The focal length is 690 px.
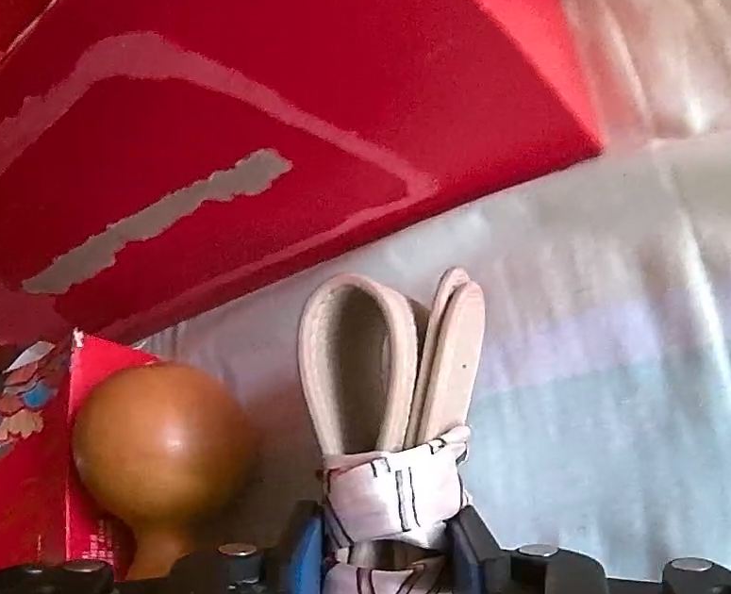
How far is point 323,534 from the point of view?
0.127m

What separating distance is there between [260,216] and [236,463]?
75 millimetres

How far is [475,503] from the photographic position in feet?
0.586

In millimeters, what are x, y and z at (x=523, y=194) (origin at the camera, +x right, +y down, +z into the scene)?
(44, -29, 193)

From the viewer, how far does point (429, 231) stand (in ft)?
0.688

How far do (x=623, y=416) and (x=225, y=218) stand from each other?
4.84 inches

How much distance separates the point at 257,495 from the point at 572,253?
0.129 m

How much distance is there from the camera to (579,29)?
0.653 feet

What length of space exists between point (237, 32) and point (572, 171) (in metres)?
0.099

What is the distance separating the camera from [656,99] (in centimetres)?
17.7

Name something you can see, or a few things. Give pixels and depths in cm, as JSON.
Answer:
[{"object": "red box", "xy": [234, 94], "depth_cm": 15.2}, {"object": "patterned cloth wrap", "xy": [390, 490], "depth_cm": 12.0}]

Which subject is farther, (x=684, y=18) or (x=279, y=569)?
(x=684, y=18)

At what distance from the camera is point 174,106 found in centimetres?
15.3

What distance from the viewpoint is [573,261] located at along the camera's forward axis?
0.181m

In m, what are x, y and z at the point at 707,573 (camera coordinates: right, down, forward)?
(0.046, 0.037, 0.081)

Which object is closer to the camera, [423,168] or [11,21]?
[423,168]

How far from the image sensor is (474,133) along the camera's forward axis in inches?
6.78
